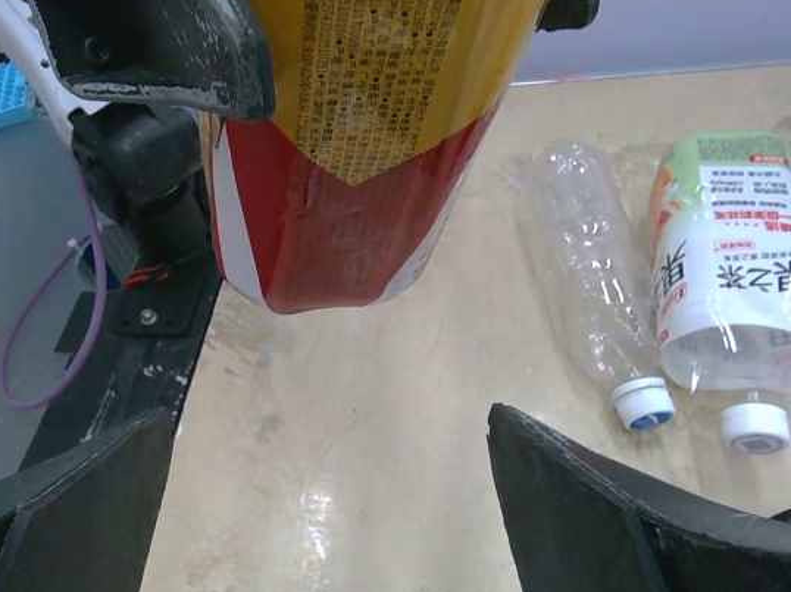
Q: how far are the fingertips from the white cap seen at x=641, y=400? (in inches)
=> 10.5
